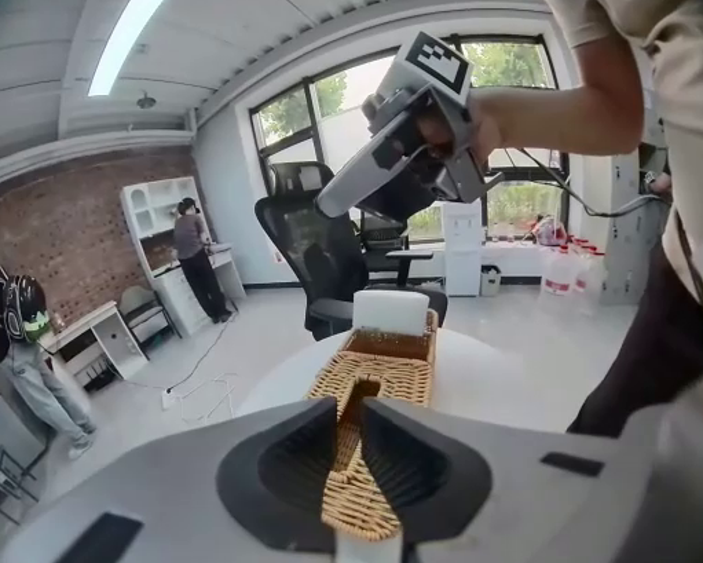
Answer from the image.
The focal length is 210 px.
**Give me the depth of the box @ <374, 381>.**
0.22 m

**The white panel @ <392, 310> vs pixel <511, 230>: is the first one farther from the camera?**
No

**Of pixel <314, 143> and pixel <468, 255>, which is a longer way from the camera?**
Pixel <314, 143>

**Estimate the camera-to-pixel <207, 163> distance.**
2.57 m

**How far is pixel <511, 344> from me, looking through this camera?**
1.18 m

